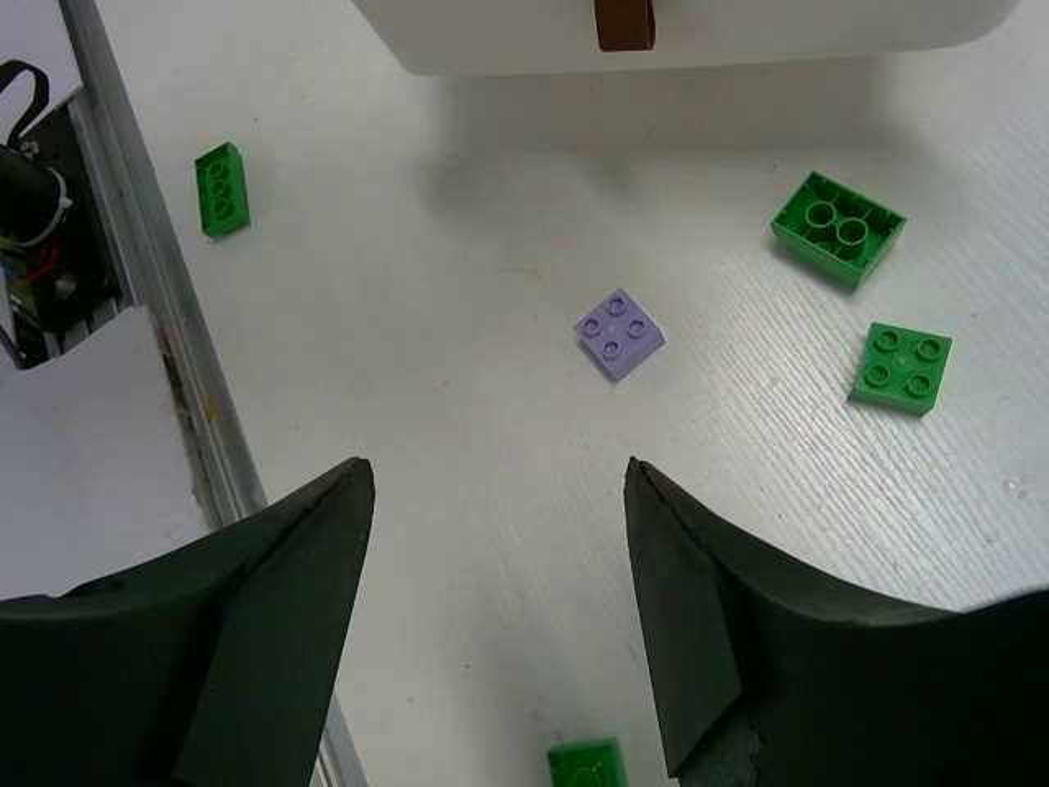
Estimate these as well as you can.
> From the camera's view, compared with the green brick at (x=840, y=230), is the purple lego at (x=617, y=332) right or left?
(1) left (2) right
1
> Based on the image, is the purple lego at (x=617, y=332) more than 3.1 in across?
(1) No (2) Yes
1
> which direction does the green brick at (x=840, y=230) need to be dragged to reach the small green lego at (x=220, y=168), right or left?
(1) left (2) right
1
> When the purple lego at (x=617, y=332) is moved to the small green lego at (x=220, y=168), is the motion up or down in the image?
(1) down (2) up
2
> The small green lego at (x=220, y=168) is where the green brick at (x=840, y=230) needs to go. Does it have to move closer to the camera or farther from the camera?
(1) closer (2) farther
2
